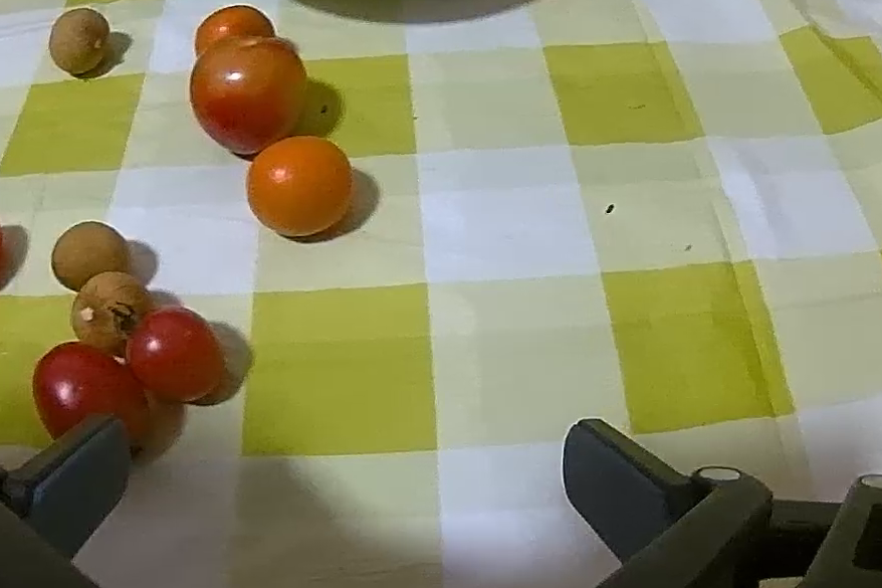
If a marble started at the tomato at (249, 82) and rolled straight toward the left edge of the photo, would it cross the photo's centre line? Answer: no
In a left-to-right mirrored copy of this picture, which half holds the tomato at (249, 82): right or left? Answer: right
